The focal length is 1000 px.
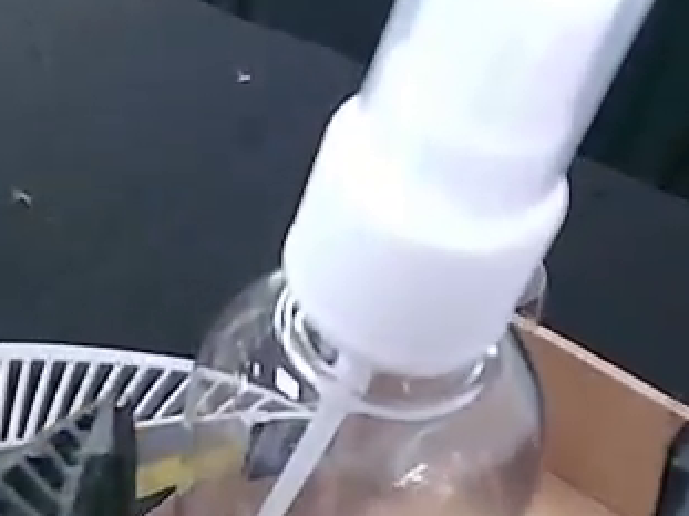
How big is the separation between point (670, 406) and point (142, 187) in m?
0.230

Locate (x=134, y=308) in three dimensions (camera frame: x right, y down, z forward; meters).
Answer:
(-0.080, 0.020, 0.377)

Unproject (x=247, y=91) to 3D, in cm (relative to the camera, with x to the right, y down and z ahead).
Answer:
(-4.7, -8.1, 48.8)

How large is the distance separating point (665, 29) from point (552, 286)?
44.7 cm

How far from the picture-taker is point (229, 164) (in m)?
0.445

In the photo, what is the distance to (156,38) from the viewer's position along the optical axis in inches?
20.32

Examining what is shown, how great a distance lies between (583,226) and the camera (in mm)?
435

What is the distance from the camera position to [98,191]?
42.5 cm

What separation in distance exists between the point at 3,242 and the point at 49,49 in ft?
0.481

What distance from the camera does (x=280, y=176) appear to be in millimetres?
442

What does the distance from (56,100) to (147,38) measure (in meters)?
0.069

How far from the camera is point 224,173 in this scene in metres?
0.441

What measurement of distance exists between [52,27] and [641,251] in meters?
0.313

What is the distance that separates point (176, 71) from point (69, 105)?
0.058m

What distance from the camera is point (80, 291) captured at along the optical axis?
38.2 centimetres

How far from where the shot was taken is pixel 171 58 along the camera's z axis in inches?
19.87

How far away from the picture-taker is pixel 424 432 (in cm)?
12.8

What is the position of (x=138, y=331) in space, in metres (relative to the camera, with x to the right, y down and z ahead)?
(-0.077, 0.027, 0.369)
